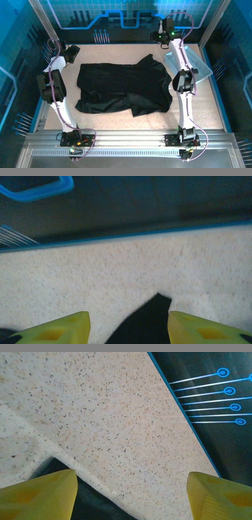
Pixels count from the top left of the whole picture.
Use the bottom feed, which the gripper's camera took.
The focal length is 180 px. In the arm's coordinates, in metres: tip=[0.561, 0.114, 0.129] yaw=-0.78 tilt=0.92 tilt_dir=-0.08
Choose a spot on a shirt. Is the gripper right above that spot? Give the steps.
Shirt: pixel (91, 509)
Where the gripper would land: (49, 455)
Error right in the image ≈ 0.049 m
Error up in the image ≈ -0.068 m
Image right, in the arm's axes = (cos(yaw), sin(yaw)) = (cos(-0.78), sin(-0.78)) = (0.711, -0.703)
Image up, in the arm's axes = (-sin(yaw), cos(yaw)) = (0.703, 0.711)
Move = error right · image right + error up · image up = 0.049 · (0.711, -0.703) + (-0.068) · (0.703, 0.711) = (-0.013, -0.083) m
New position = tip + move = (0.561, 0.114) + (-0.013, -0.083) = (0.548, 0.031) m
Length of the move = √((-0.013)² + (-0.083)²) = 0.084 m
Lined up (within 0.02 m)? 0.084 ≥ 0.02, so no
